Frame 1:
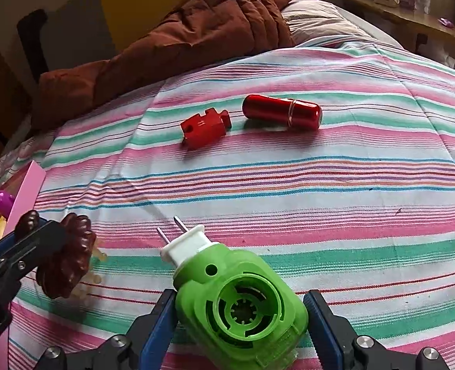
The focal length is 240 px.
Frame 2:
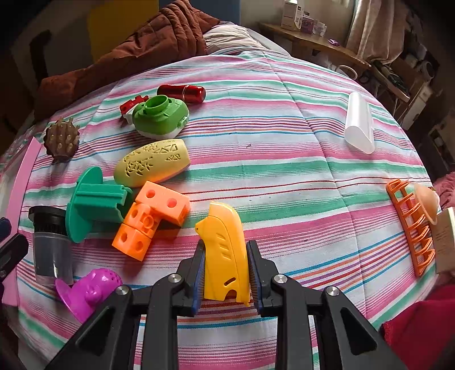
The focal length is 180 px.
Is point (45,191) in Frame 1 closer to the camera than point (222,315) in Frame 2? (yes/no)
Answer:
No.
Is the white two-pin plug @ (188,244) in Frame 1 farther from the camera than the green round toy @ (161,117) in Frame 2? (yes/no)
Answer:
No.
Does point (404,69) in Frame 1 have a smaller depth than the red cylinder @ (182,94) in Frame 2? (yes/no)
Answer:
No.
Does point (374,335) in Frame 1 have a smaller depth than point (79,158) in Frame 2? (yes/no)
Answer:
Yes.
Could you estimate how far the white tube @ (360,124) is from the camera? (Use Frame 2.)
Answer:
~17.3 cm.
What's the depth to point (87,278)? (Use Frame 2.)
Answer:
~8.6 cm.
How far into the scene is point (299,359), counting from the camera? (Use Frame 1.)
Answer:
~9.6 cm.
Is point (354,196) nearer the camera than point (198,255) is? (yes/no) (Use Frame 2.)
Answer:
No.
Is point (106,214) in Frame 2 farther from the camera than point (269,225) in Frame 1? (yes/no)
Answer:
No.
